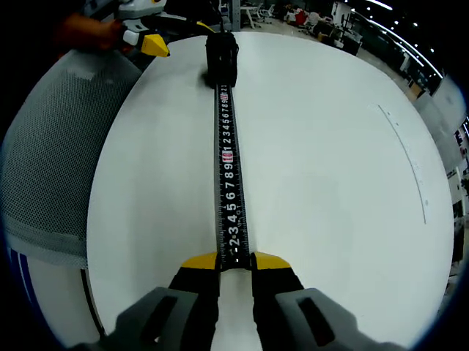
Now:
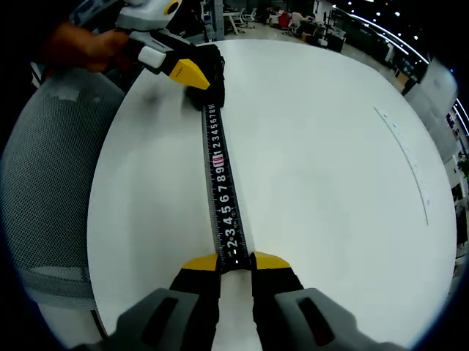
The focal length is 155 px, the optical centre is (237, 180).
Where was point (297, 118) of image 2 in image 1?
[303, 107]
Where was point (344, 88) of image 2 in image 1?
[352, 87]
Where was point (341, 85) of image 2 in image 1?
[350, 85]
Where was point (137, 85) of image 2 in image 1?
[152, 67]
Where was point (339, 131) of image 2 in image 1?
[342, 123]
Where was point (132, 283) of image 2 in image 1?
[127, 246]
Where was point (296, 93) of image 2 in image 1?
[304, 86]
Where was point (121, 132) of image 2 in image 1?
[135, 107]
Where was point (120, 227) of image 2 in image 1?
[124, 191]
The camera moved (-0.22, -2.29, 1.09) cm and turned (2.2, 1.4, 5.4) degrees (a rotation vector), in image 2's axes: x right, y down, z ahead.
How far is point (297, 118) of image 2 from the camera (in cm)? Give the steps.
In image 1: (303, 107)
Lens distortion: too large to triangulate
Estimated depth ≈ 19.7 cm
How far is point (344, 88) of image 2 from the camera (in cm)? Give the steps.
In image 1: (352, 87)
Lens distortion: too large to triangulate
Estimated depth ≈ 25.6 cm
